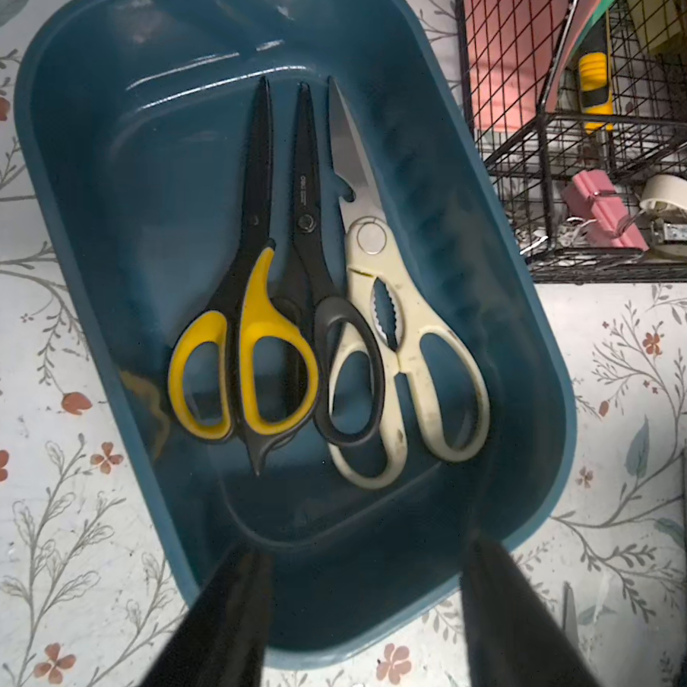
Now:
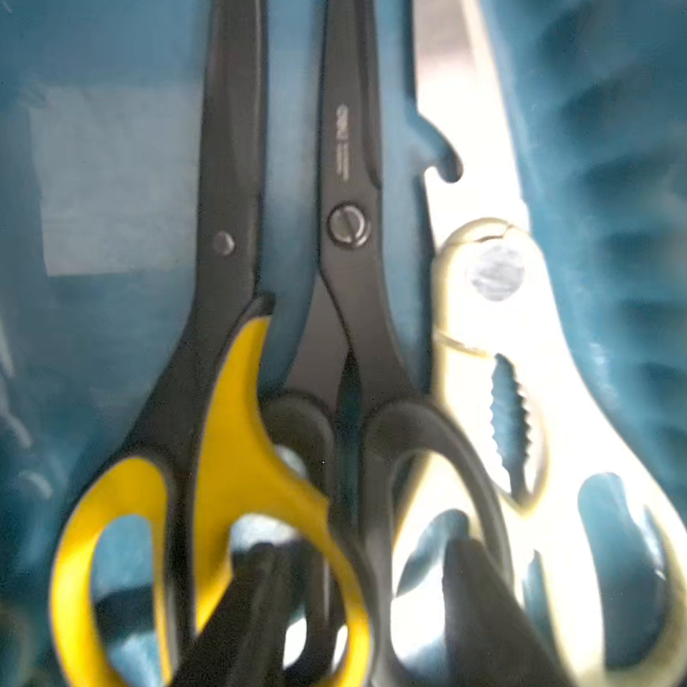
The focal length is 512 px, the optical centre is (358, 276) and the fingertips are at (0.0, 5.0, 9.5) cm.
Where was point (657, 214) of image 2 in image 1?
[432, 207]
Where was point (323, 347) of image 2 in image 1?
[295, 275]
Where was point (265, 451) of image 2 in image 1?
[270, 309]
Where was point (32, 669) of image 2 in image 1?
[157, 410]
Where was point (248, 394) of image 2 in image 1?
[263, 285]
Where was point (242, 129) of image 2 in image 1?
[263, 176]
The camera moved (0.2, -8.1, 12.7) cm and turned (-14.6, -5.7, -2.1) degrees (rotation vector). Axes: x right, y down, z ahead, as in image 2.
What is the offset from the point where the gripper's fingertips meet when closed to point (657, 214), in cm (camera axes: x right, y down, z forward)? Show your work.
Same point in image 1: (432, 207)
Lens distortion: small
With the camera's turn undone = (432, 207) rotated by (14.6, 5.7, 2.1) degrees = (498, 67)
Parallax in x = 498 − 657 = -159 px
Pixels from centre = 498 − 358 = 140 px
Depth = (focal length × move right − pixels from centre × move ahead) ÷ parallax = (512 × 0.2 − 140 × 12.7) ÷ (-159) = (102.4 − 1778) ÷ (-159) = -1675.6 ÷ (-159) = 10.5 cm
Right of the camera = (x − centre x) × depth ÷ focal length = (657 − 358) × 10.5 ÷ 512 = 6.1 cm
Down from the camera = (y − centre y) × depth ÷ focal length = (214 − 276) × 10.5 ÷ 512 = -1.3 cm
From the fingertips = (right, down, depth) − fingertips = (6.1, -1.3, 10.5) − (0.0, 5.0, 9.5) = (6.1, -6.3, 1.0) cm
Is that point where the fingertips would close? no
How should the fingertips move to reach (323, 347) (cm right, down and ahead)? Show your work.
Same point in image 1: (295, 275)
Lens distortion: small
With the camera's turn undone = (295, 275) rotated by (14.6, 5.7, 2.1) degrees = (348, 141)
Parallax in y = 141 − 347 = -206 px
Pixels from centre = 141 − 276 = -135 px
Depth = (focal length × move down − pixels from centre × move ahead) ÷ parallax = (512 × (-8.1) − (-135) × 12.7) ÷ (-206) = (-4147.2 − (-1714.5)) ÷ (-206) = -2432.7 ÷ (-206) = 11.8 cm
Right of the camera = (x − centre x) × depth ÷ focal length = (323 − 358) × 11.8 ÷ 512 = -0.8 cm
Down from the camera = (y − centre y) × depth ÷ focal length = (347 − 276) × 11.8 ÷ 512 = 1.6 cm
From the fingertips = (right, down, depth) − fingertips = (-0.8, 1.6, 11.8) − (0.0, 5.0, 9.5) = (-0.8, -3.4, 2.3) cm
Is that point where the fingertips would close? no
